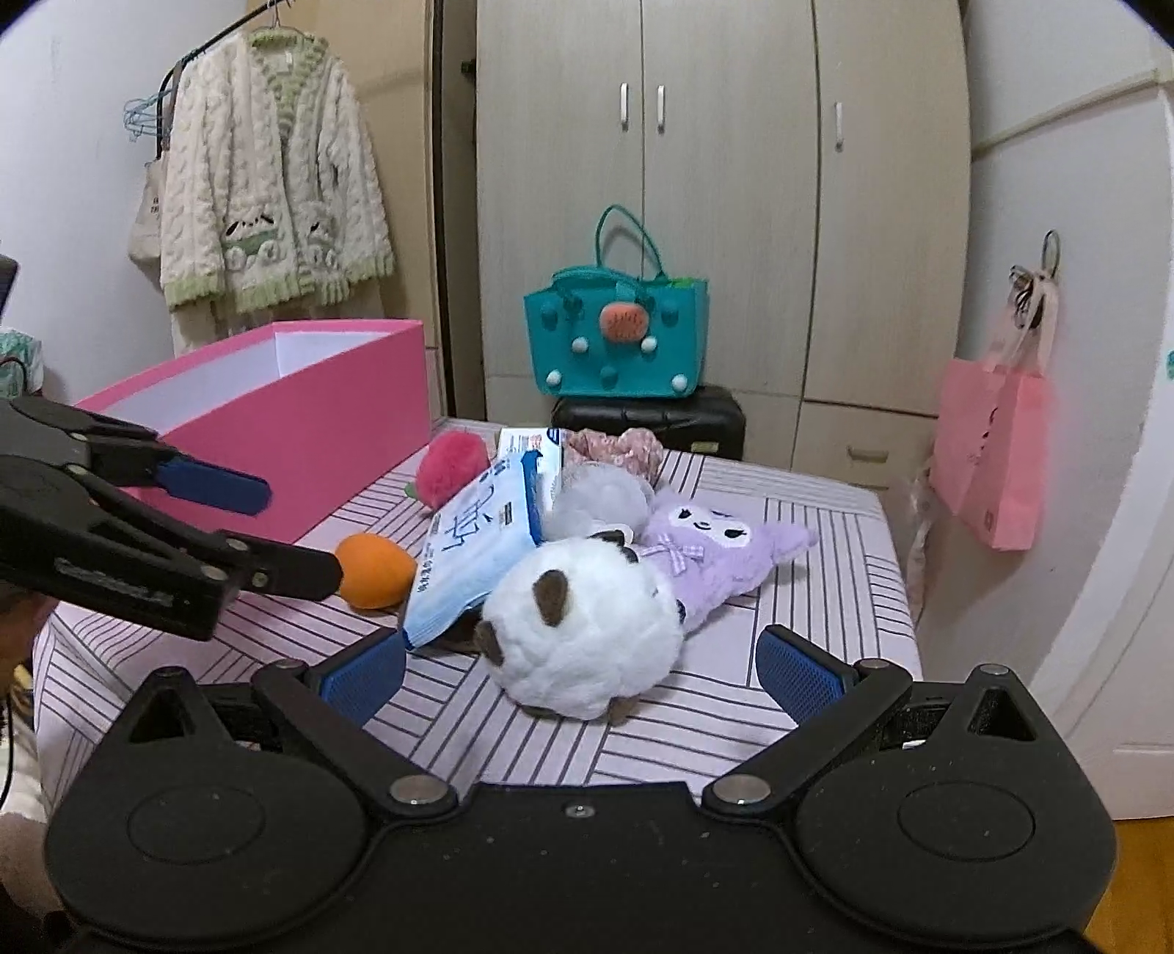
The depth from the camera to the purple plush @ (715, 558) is 0.262 m.
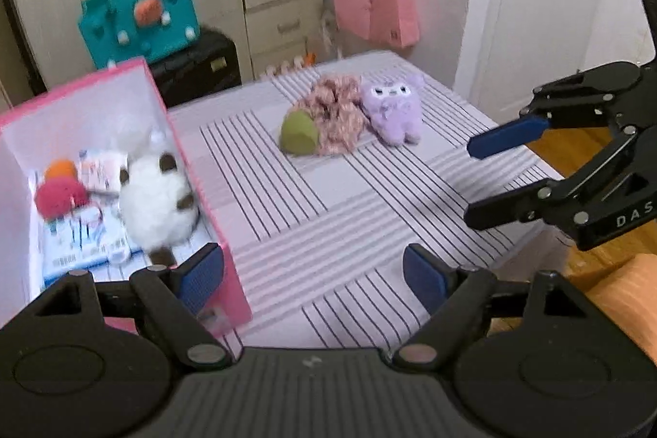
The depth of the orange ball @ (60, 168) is 0.336 m.
